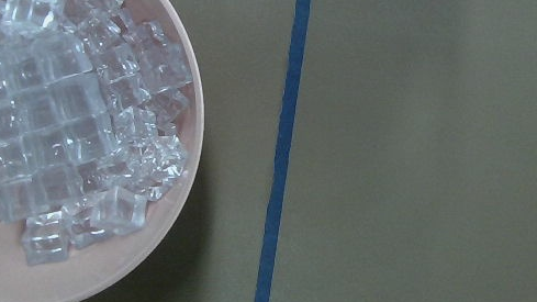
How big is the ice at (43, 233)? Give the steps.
Real span ≈ 2.8 cm
Edges: (39, 216), (50, 262)
Span in pixels = √((50 − 39)² + (262 − 216)²) = 47 px
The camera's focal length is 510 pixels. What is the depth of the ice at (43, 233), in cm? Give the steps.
Distance from the camera = focal length × real span ÷ span in pixels = 510 × 2.8 ÷ 47 = 30.4 cm
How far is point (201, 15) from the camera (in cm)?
34.3
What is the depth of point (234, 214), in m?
0.348
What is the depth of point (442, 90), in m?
0.342
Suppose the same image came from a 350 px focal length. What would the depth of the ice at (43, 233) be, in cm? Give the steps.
Distance from the camera = focal length × real span ÷ span in pixels = 350 × 2.8 ÷ 47 = 20.9 cm
